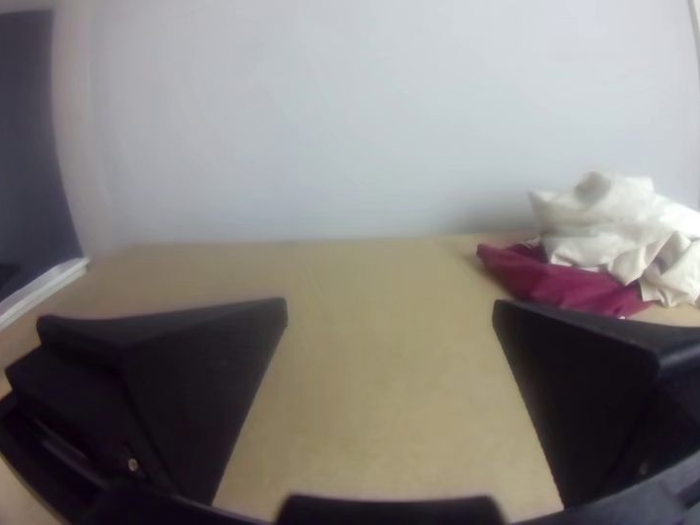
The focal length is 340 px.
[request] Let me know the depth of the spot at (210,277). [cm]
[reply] 56 centimeters.
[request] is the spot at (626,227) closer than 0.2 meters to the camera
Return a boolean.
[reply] False
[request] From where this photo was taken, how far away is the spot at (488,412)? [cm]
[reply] 22 centimeters.
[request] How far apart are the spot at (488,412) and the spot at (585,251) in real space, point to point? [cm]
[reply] 22 centimeters.
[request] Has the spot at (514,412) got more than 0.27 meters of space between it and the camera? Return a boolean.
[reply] False
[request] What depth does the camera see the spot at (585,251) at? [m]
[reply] 0.30 meters.
